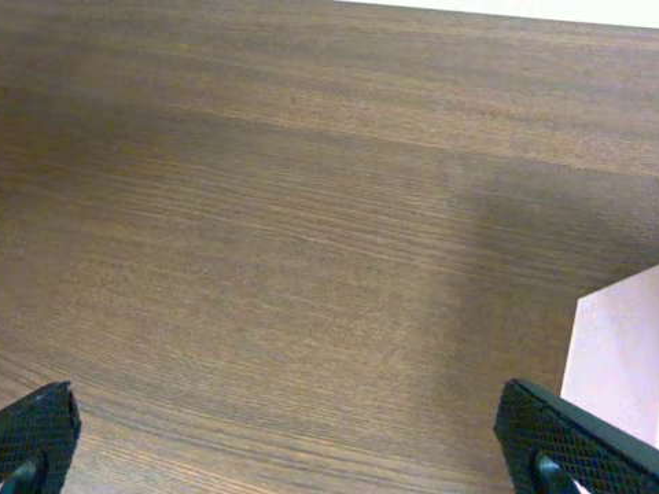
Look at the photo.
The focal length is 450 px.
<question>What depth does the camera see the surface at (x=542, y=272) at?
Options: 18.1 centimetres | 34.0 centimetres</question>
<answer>34.0 centimetres</answer>
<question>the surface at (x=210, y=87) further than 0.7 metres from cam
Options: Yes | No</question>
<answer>No</answer>
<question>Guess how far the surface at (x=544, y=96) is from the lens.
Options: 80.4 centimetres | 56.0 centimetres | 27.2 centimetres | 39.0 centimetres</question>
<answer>39.0 centimetres</answer>
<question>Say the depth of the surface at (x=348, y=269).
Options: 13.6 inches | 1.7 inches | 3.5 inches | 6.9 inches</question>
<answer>13.6 inches</answer>
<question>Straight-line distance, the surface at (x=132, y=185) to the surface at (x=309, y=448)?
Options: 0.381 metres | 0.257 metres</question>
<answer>0.257 metres</answer>
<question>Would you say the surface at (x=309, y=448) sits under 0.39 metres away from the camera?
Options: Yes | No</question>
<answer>Yes</answer>
